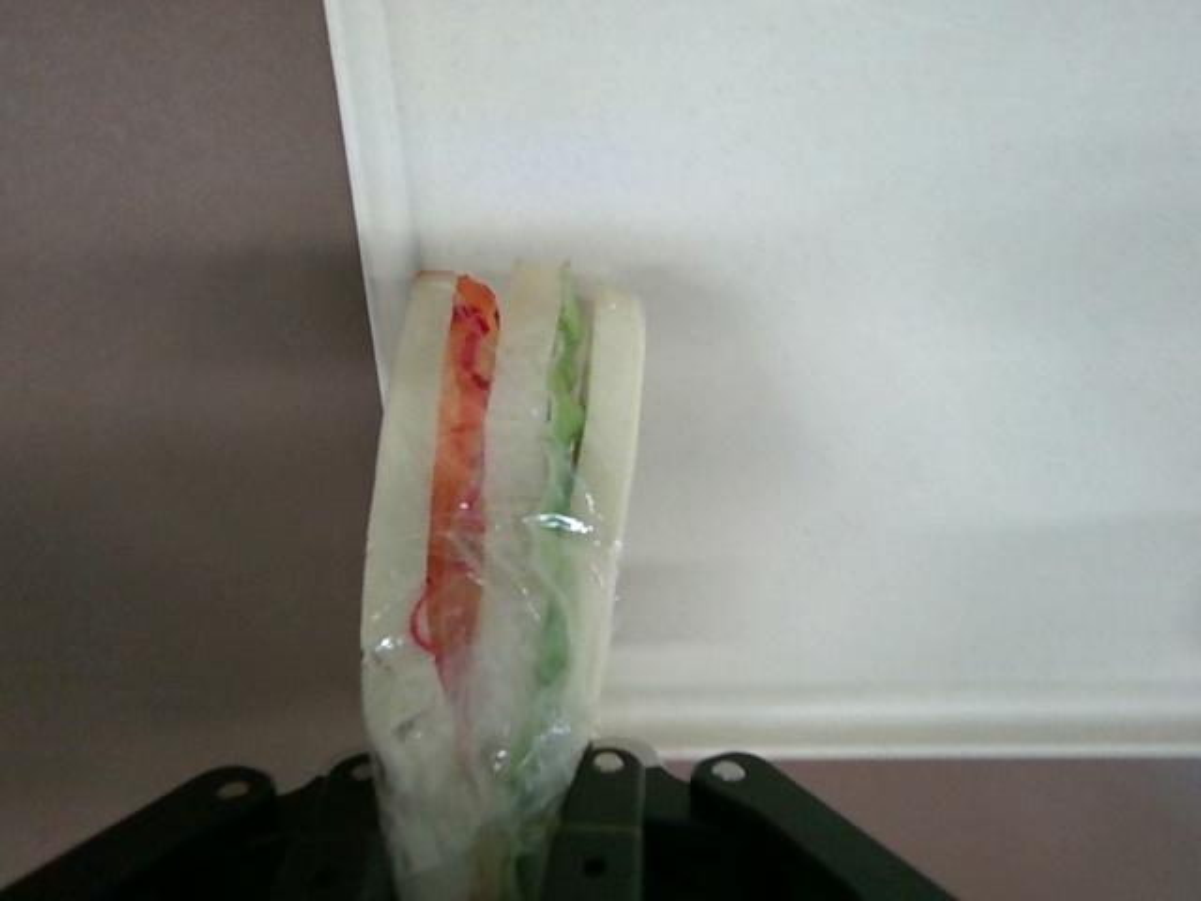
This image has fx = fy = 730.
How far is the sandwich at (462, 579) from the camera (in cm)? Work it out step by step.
True size ≈ 4.2 cm
Edge pixels: (364, 566), (613, 599)
Size in pixels = sqrt((613 - 364)^2 + (599 - 566)^2) = 251 px
Depth = focal length * true size / size in pixels = 730 * 4.2 / 251 = 12.2 cm
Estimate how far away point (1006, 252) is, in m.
0.185
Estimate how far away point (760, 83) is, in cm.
17.5
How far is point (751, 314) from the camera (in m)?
0.193
